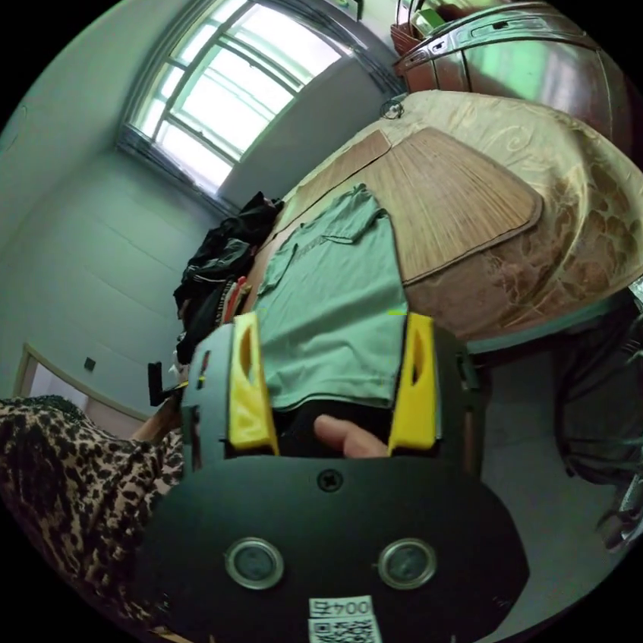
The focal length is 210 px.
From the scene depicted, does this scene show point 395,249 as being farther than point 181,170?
No

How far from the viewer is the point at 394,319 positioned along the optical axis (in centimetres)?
29.1

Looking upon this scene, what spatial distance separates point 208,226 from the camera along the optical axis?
8.663 feet

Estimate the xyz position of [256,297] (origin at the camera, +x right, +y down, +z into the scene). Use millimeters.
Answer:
(-257, -96, 818)

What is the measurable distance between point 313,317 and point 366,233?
0.24 metres

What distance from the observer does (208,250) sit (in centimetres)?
132.6

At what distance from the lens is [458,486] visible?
0.04 metres

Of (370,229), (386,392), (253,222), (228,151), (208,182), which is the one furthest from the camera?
(208,182)

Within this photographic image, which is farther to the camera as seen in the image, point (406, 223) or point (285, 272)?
point (285, 272)

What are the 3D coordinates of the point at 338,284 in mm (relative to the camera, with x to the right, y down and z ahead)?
(36, -82, 458)

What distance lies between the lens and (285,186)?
2321 mm

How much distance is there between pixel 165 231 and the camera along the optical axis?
7.098 feet

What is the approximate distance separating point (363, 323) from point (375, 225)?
0.857 ft

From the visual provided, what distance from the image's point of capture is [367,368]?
0.25m

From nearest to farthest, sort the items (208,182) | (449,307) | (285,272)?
(449,307) → (285,272) → (208,182)

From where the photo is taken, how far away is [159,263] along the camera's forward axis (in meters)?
2.06

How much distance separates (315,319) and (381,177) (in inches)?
21.67

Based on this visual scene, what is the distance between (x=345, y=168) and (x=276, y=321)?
2.958 feet

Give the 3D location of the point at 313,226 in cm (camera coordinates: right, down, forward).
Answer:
(-3.6, -36.7, 77.4)

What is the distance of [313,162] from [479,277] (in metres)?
2.49

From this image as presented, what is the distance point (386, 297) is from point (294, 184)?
258.0 cm

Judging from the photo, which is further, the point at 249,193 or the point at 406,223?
the point at 249,193

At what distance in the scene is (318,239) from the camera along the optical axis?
67.9 centimetres
